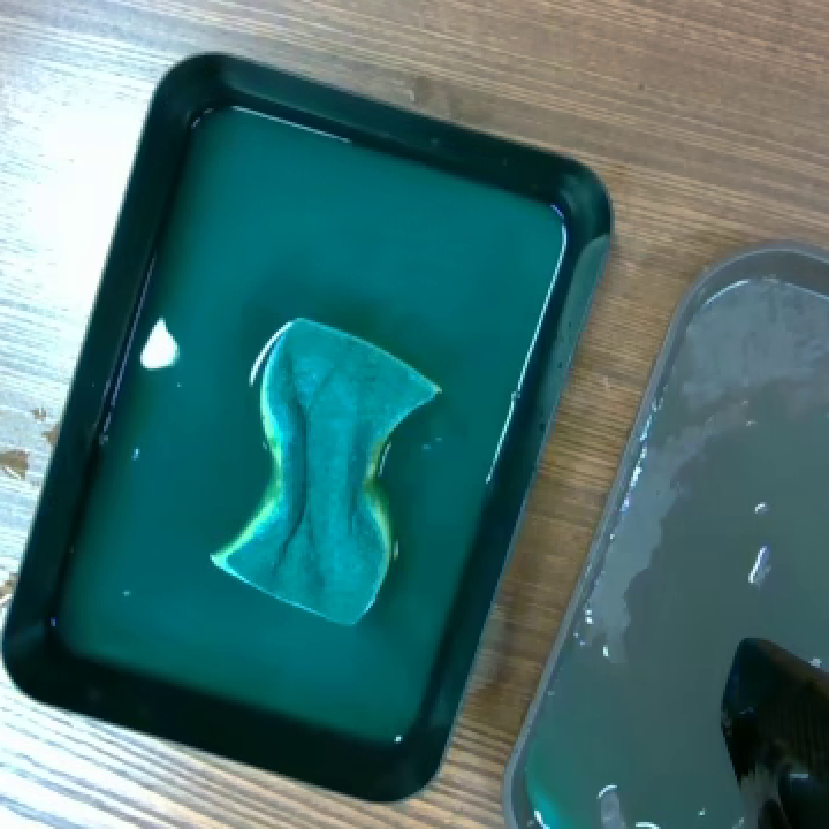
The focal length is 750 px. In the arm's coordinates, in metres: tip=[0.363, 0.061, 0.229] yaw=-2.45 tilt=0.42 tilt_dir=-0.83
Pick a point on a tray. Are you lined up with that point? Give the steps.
Tray: at (323, 208)
Going straight down, the gripper lands at: (363, 482)
Gap right in the picture ≈ -0.018 m
Gap up in the picture ≈ 0.118 m
Picture right, in the arm's axes = (cos(yaw), sin(yaw)) = (cos(-2.45), sin(-2.45)) = (-0.770, -0.638)
Picture up, in the arm's axes = (-sin(yaw), cos(yaw)) = (0.638, -0.770)
Move = gap right × picture right + gap up × picture up = -0.018 × (-0.770, -0.638) + 0.118 × (0.638, -0.770) = (0.089, -0.079) m
Target = tip + move = (0.363, 0.061) + (0.089, -0.079) = (0.452, -0.018) m
Distance to move = √(0.089² + (-0.079)²) = 0.119 m
Lined up (within 0.02 m)? 0.119 ≥ 0.02, so no
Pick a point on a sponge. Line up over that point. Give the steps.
Sponge: at (309, 553)
Going straight down, the gripper lands at: (363, 482)
Gap right in the picture ≈ -0.022 m
Gap up in the picture ≈ -0.030 m
Picture right, in the arm's axes = (cos(yaw), sin(yaw)) = (cos(-2.45), sin(-2.45)) = (-0.770, -0.638)
Picture up, in the arm's axes = (-sin(yaw), cos(yaw)) = (0.638, -0.770)
Move = gap right × picture right + gap up × picture up = -0.022 × (-0.770, -0.638) + (-0.030) × (0.638, -0.770) = (-0.002, 0.037) m
Target = tip + move = (0.363, 0.061) + (-0.002, 0.037) = (0.361, 0.098) m
Distance to move = √((-0.002)² + 0.037²) = 0.037 m
Lined up already (within 0.02 m)? 0.037 ≥ 0.02, so no
